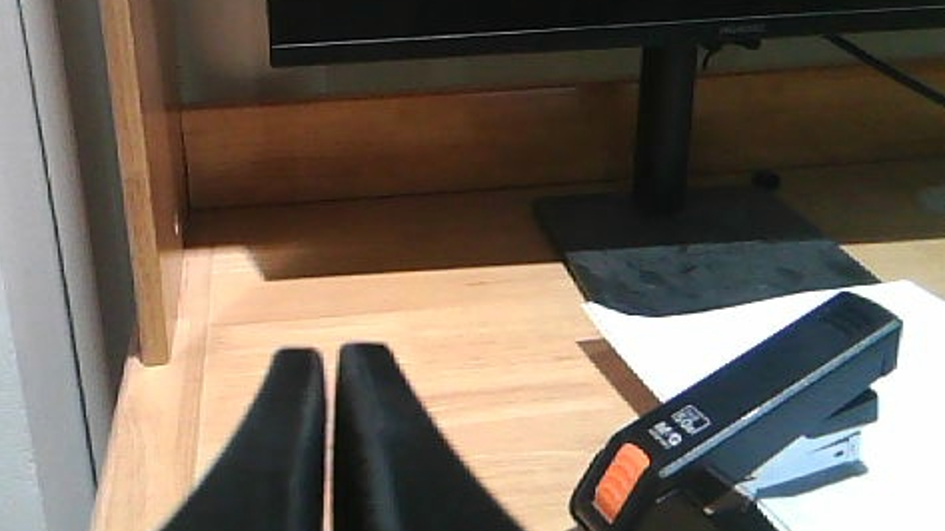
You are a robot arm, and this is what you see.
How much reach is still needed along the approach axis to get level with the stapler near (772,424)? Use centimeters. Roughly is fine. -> 21 cm
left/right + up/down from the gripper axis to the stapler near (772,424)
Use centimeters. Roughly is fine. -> Right by 17 cm, down by 16 cm
